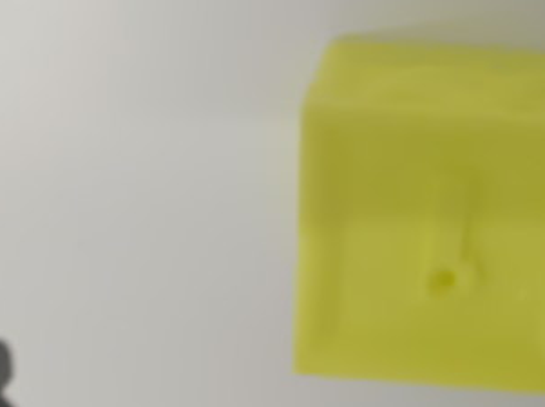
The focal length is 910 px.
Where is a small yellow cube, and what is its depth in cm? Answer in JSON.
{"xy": [458, 161], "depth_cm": 16.3}
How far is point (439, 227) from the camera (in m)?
0.166
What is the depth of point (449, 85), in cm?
17.8
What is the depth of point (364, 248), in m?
0.167
